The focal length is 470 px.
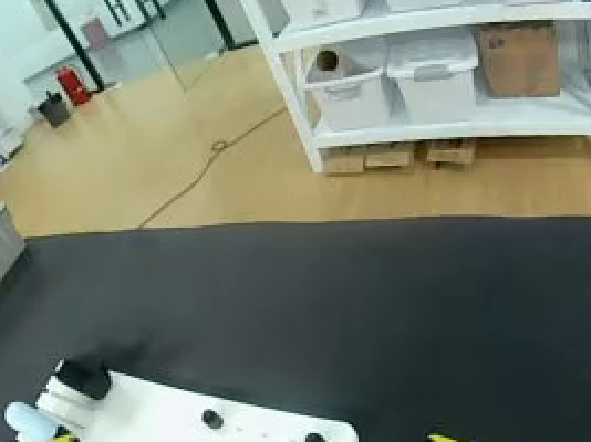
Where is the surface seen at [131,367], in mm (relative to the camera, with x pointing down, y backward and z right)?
(127, -377, -143)

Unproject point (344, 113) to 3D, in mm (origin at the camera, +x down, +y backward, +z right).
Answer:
(-393, -1675, 177)

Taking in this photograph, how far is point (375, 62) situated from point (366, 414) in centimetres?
147.6

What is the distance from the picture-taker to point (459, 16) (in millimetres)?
1244

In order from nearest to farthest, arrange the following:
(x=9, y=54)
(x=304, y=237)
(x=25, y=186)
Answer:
1. (x=304, y=237)
2. (x=25, y=186)
3. (x=9, y=54)

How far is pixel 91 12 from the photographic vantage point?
357.9cm

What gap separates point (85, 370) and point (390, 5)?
4.414ft

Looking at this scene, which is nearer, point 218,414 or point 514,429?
point 514,429

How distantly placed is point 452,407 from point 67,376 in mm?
307

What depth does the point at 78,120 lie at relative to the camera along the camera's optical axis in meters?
3.71

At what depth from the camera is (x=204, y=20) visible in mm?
3456

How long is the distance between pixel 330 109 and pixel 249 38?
2.16 metres

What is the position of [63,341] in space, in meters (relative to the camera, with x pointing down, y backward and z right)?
(0.122, -0.439, -0.245)

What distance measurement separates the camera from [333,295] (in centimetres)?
36.5

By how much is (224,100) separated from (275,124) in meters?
0.65

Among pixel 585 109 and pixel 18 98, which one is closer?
pixel 585 109

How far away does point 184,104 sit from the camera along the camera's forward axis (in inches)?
117.17

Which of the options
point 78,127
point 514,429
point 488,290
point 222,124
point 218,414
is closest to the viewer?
point 514,429

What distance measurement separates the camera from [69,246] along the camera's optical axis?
58.3cm

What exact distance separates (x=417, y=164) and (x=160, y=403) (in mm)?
1525

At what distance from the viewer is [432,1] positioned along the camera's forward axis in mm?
1264

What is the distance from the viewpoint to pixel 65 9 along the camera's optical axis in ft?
11.71

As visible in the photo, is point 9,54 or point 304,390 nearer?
point 304,390
